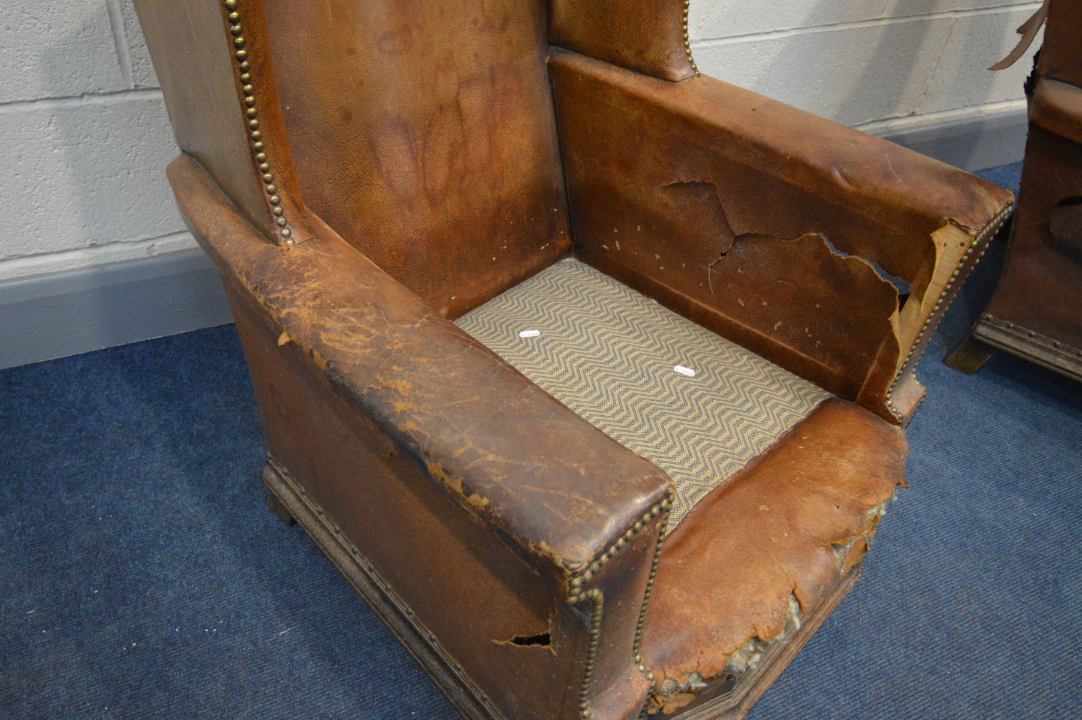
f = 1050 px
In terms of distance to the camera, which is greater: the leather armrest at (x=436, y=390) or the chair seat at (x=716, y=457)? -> The chair seat
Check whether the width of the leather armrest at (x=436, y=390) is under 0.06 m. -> No
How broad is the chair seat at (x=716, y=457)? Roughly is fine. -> About 0.5 m
